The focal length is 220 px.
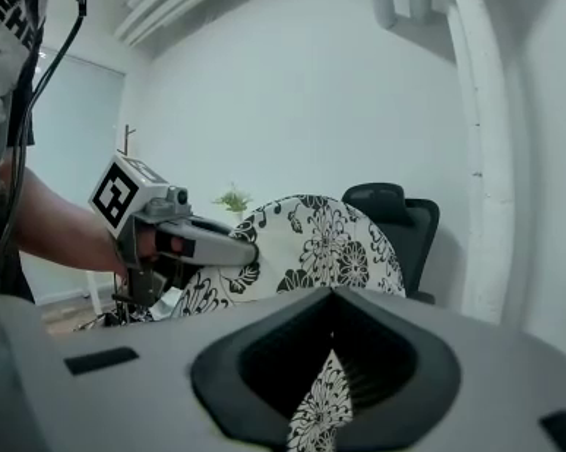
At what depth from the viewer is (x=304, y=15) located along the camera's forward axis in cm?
107.3

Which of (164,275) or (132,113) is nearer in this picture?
(164,275)

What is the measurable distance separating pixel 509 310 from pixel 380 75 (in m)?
1.25

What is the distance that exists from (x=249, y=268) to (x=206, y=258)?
48 mm

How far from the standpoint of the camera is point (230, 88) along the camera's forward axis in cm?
147.8

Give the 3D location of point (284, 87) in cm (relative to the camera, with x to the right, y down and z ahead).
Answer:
(-2.1, -87.5, 123.3)

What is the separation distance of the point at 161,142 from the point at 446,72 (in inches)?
94.83

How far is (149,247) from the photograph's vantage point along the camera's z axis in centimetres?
22.2

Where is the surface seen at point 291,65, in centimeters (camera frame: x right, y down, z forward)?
(1.6, -102.0, 118.2)

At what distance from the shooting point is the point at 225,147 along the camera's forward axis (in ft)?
5.08

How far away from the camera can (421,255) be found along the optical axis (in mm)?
760

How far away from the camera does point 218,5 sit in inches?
59.28

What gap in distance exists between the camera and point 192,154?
1762 millimetres

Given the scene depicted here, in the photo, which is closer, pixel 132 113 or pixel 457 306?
pixel 457 306

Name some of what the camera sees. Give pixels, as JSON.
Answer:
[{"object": "cushion", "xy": [319, 236]}]

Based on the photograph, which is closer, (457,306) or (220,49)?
(457,306)

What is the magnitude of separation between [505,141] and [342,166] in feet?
2.68

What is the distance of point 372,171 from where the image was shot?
3.385ft
